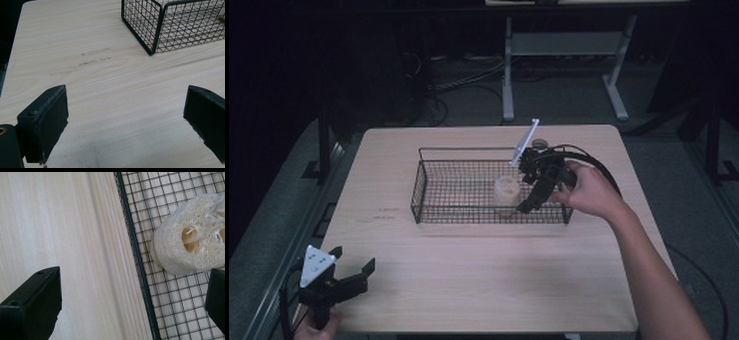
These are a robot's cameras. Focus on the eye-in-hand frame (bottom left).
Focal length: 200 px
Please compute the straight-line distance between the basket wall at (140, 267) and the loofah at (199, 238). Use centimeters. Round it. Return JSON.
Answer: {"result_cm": 5}
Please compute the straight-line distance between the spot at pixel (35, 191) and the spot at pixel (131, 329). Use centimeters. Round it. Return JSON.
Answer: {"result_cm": 21}
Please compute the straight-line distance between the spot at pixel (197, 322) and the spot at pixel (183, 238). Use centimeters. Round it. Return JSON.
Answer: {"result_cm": 12}
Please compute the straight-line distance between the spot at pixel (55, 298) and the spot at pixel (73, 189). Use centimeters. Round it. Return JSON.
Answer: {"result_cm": 20}
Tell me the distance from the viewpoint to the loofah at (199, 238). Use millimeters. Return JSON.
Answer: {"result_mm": 161}
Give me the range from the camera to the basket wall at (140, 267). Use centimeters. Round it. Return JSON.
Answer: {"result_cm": 16}
